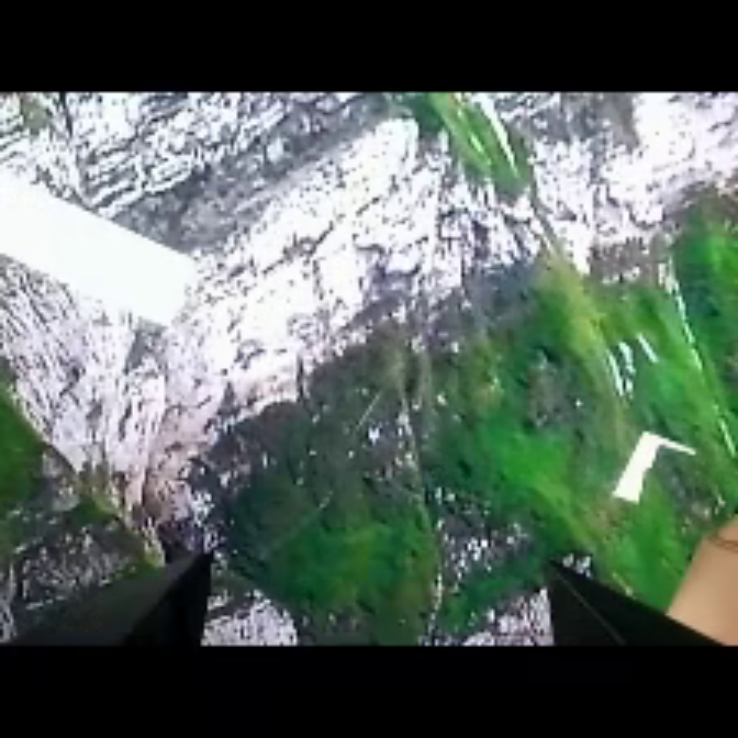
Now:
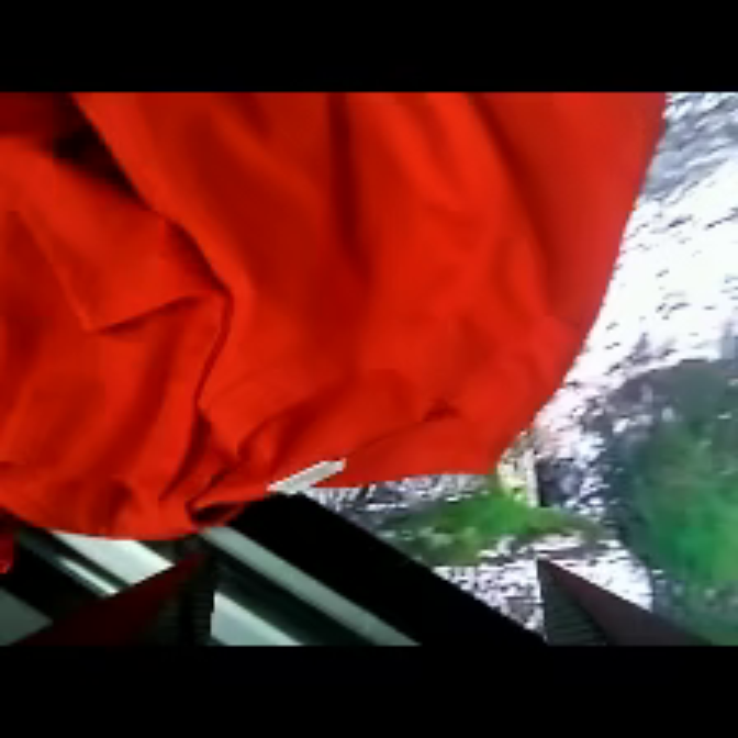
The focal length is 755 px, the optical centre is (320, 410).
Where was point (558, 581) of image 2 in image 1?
on the gripper
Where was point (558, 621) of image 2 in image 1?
on the gripper
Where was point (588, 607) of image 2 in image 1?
on the gripper
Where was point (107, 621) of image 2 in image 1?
on the gripper
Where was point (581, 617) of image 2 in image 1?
on the gripper
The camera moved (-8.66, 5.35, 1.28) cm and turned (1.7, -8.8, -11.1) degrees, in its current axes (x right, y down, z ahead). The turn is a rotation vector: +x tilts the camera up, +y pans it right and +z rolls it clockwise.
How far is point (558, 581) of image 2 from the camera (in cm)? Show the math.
In image 1: it moves with the camera, so can't triangulate
Depth by eye ≈ 14.9 cm
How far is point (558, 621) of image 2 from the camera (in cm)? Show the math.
In image 1: it moves with the camera, so can't triangulate
Depth by eye ≈ 14.8 cm
